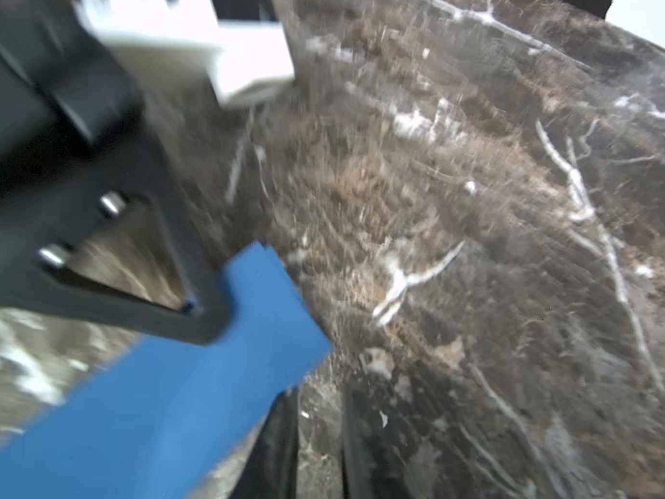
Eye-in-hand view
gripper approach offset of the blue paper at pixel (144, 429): 1.2 cm
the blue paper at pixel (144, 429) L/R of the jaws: left
